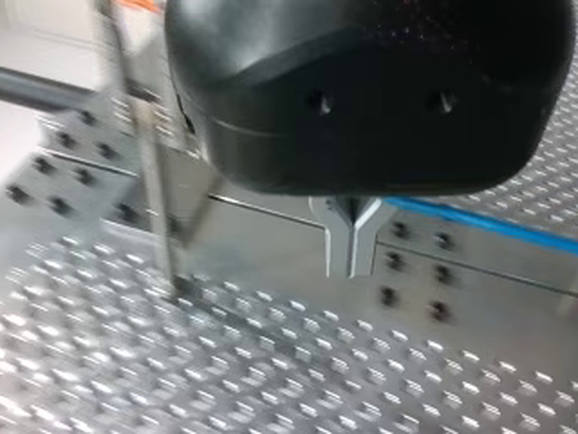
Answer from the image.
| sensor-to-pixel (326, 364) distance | 291 mm. |
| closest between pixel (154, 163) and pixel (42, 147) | Pixel (154, 163). |
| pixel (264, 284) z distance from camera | 326 mm. |
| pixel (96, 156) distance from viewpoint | 394 mm. |
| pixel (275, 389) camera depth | 278 mm. |
